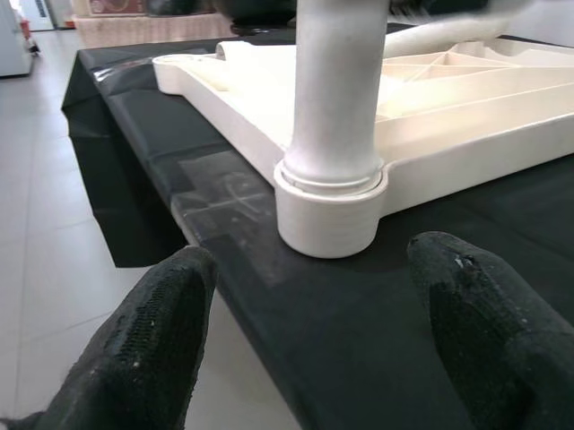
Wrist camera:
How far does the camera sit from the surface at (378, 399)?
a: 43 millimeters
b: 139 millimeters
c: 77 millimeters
b
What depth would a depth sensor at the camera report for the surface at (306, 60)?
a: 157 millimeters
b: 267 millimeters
a
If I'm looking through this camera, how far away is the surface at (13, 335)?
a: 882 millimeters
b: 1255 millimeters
a
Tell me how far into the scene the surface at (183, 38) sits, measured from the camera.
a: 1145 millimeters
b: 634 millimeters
a
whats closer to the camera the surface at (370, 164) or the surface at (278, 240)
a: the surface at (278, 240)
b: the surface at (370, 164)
b
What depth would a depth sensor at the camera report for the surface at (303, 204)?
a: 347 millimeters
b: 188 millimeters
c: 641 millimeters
b
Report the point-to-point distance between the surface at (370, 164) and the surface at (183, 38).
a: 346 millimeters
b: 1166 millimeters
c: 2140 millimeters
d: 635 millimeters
b
